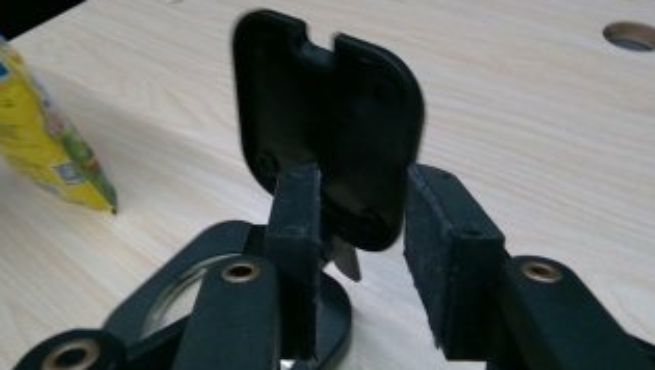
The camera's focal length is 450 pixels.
The 3D distance between the spot at (x=44, y=262) and the spot at (x=304, y=88) comes to 23cm.
When the spot at (x=44, y=262) and the raised lid at (x=331, y=131) are compared by distance to the camera, the closer is the raised lid at (x=331, y=131).
The spot at (x=304, y=88) has a depth from the camera of 14cm.
